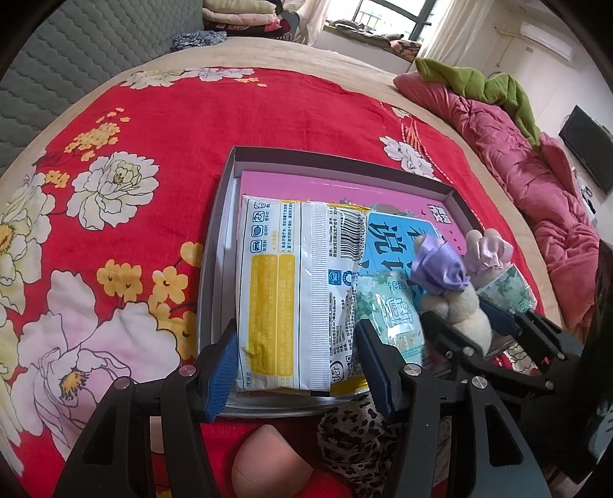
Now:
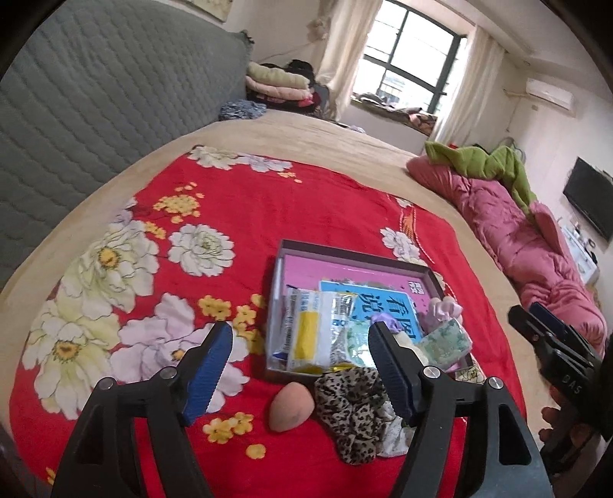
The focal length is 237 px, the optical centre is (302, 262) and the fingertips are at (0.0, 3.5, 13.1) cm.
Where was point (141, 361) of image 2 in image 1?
[34, 396]
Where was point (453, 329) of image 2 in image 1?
[514, 282]
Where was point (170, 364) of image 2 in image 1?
[59, 406]
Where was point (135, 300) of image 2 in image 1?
[25, 292]
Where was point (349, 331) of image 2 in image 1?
[367, 299]
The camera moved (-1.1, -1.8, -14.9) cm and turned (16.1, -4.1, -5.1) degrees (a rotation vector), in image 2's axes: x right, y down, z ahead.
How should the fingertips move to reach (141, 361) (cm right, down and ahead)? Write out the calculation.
In image 1: (34, 396)
Lens distortion: too large to triangulate
Estimated depth ≈ 19.0 cm
Right of the camera ≈ -16.9 cm
Down from the camera ≈ 10.3 cm
Offset = (right, down, depth) - fingertips = (-16.9, 10.3, 19.0) - (0.0, 3.5, 13.1) = (-16.9, 6.8, 5.9) cm
Between the fingers? no
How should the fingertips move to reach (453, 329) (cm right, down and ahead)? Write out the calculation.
In image 1: (514, 282)
Lens distortion: too large to triangulate
Estimated depth ≈ 26.8 cm
Right of the camera ≈ 20.6 cm
Down from the camera ≈ 9.1 cm
Offset = (right, down, depth) - fingertips = (20.6, 9.1, 26.8) - (0.0, 3.5, 13.1) = (20.6, 5.6, 13.7) cm
Between the fingers? no
